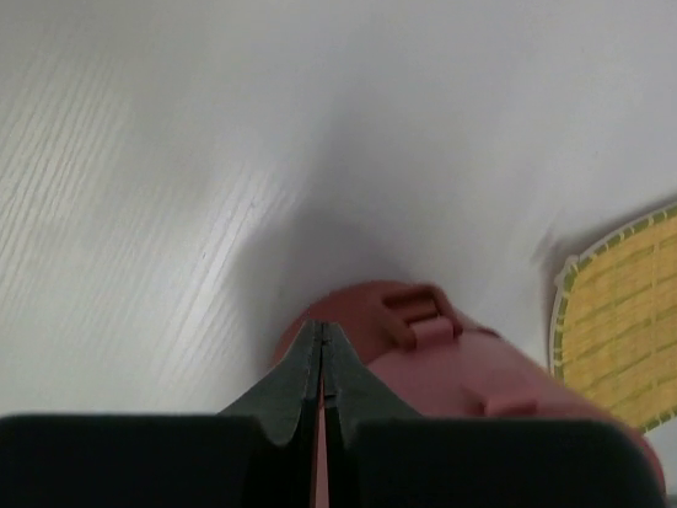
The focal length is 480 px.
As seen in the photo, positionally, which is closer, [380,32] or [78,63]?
[78,63]

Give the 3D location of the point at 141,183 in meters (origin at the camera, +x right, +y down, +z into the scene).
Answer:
(-0.104, -0.037, 0.251)

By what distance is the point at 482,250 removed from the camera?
33.1 centimetres

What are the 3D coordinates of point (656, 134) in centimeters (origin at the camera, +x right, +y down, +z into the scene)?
(23.2, -8.7, 35.3)

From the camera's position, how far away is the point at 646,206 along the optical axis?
0.37 metres

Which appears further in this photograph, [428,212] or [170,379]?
[428,212]

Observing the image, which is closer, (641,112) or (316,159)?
(316,159)

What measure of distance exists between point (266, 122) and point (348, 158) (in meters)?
0.05

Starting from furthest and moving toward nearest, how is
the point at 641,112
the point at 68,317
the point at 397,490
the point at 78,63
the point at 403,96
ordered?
the point at 641,112, the point at 403,96, the point at 68,317, the point at 78,63, the point at 397,490

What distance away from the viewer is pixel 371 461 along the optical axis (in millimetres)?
35

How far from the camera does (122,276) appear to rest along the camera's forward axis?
0.26 meters

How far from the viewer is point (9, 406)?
0.26 meters

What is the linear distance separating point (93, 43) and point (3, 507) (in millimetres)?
250

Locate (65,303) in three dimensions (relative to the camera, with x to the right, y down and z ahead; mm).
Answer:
(-148, 27, 254)

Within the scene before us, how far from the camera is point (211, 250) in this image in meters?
0.27

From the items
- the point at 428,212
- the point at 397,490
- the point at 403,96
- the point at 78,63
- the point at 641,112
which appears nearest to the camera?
the point at 397,490

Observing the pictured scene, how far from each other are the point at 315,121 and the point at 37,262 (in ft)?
0.55

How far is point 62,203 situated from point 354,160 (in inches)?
6.27

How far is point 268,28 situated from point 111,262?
0.15 meters

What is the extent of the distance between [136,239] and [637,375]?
1.370 feet

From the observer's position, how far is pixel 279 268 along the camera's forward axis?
0.29 meters

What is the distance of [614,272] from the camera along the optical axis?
0.37 m

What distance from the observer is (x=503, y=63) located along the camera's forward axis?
299mm
